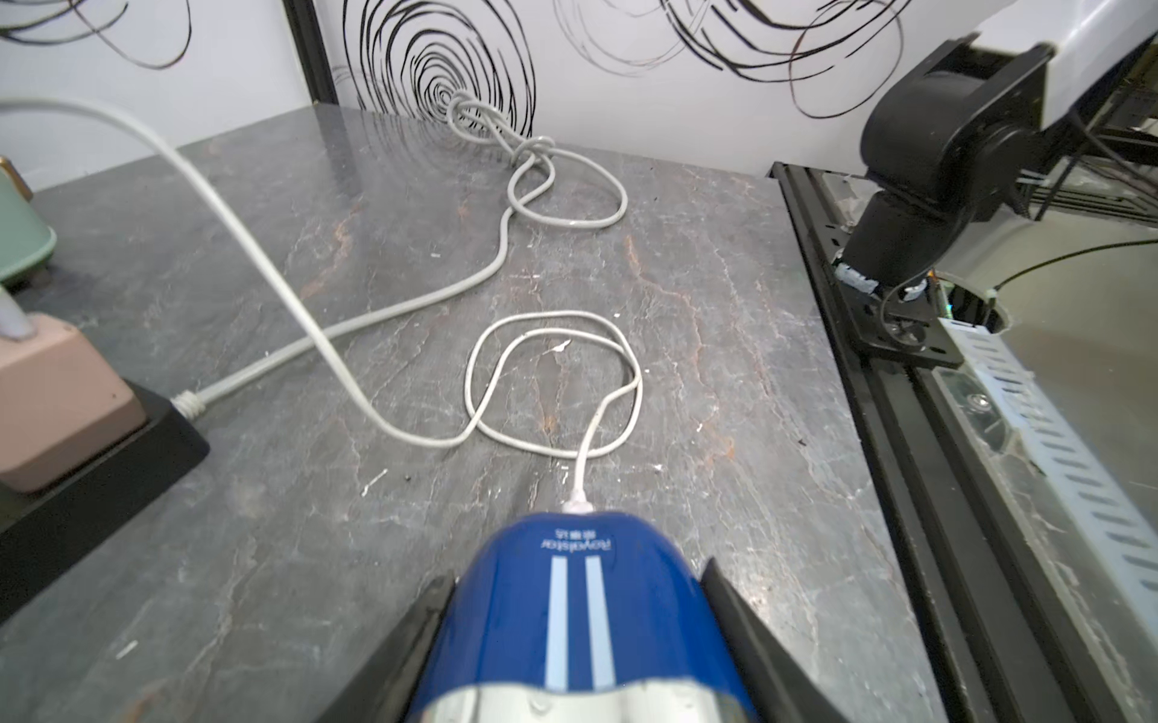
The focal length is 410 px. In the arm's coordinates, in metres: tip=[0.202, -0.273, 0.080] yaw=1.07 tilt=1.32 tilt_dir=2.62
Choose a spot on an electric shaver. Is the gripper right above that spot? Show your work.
Electric shaver: pixel (576, 613)
Where the gripper would land: (576, 594)
Gap right in the picture ≈ -0.001 m
Gap up in the picture ≈ -0.012 m
Picture right, in the arm's axes = (cos(yaw), sin(yaw)) = (cos(1.07), sin(1.07)) = (0.480, 0.877)
Picture up, in the arm's axes = (-sin(yaw), cos(yaw)) = (-0.877, 0.480)
Move = gap right × picture right + gap up × picture up = -0.001 × (0.480, 0.877) + (-0.012) × (-0.877, 0.480) = (0.010, -0.007) m
Goal = tip + move = (0.202, -0.273) + (0.010, -0.007) = (0.212, -0.280) m
Distance to move = √(0.010² + (-0.007)²) = 0.012 m
Lined up (within 0.02 m)? 0.012 < 0.02, so yes
